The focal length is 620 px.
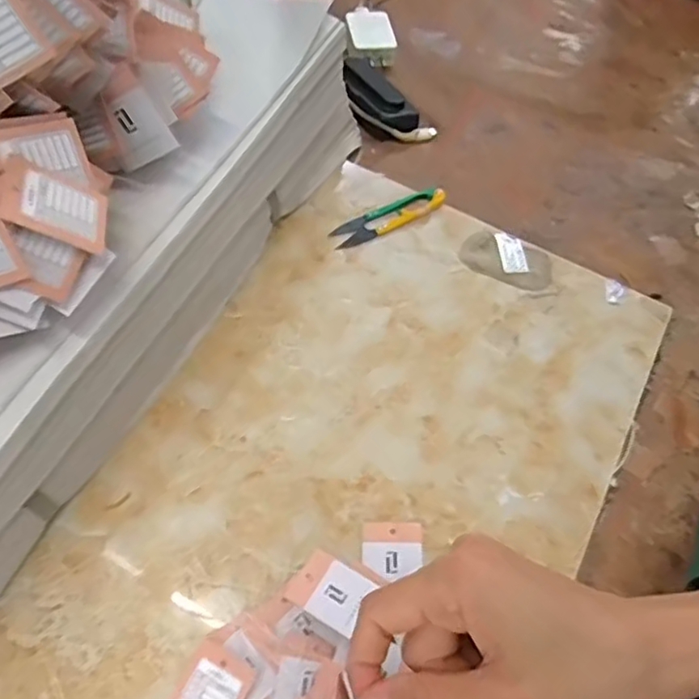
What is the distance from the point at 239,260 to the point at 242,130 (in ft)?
0.32

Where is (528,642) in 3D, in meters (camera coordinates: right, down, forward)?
(0.065, 0.107, 0.228)

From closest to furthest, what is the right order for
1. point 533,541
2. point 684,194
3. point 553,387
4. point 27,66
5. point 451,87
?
point 27,66, point 533,541, point 553,387, point 684,194, point 451,87

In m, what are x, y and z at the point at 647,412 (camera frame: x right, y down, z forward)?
(0.217, 0.046, 0.455)

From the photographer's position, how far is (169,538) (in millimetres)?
394

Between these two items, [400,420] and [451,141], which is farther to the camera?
[451,141]

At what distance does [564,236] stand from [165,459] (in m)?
0.38

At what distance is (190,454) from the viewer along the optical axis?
0.42m

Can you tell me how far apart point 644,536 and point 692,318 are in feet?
0.62

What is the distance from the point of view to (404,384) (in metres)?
0.46

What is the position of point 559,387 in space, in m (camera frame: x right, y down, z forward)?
(0.154, 0.028, 0.458)

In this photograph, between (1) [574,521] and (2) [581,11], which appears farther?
(2) [581,11]

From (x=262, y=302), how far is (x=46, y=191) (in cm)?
20.1

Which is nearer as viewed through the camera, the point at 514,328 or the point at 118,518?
the point at 118,518

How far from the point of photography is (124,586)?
382 millimetres

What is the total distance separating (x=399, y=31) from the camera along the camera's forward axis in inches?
26.01

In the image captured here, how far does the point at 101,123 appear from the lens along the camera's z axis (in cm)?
34.5

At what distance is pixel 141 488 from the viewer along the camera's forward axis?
408mm

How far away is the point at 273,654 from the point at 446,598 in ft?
0.55

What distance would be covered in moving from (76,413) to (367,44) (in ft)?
1.55

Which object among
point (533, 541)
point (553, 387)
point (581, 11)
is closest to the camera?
point (533, 541)

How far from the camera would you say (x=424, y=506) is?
0.41 meters

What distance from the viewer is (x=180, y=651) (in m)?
0.36
